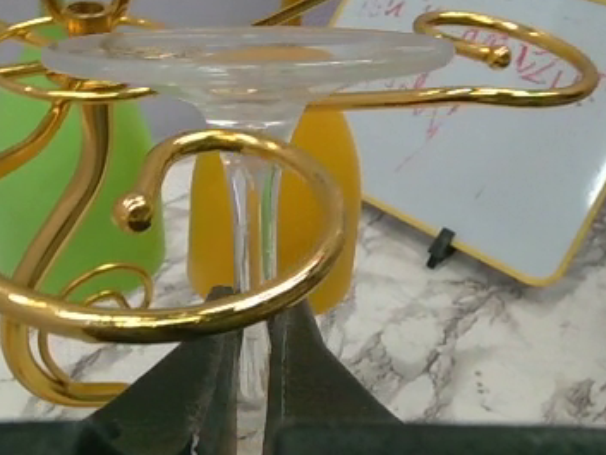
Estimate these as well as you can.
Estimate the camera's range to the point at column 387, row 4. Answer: I'd estimate 74 centimeters.
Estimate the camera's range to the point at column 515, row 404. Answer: I'd estimate 53 centimeters.
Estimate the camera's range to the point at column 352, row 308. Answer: I'd estimate 60 centimeters.
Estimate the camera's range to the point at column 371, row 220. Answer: I'd estimate 72 centimeters.
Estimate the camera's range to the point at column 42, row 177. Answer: I'd estimate 30 centimeters.
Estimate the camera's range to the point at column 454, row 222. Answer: I'd estimate 66 centimeters.
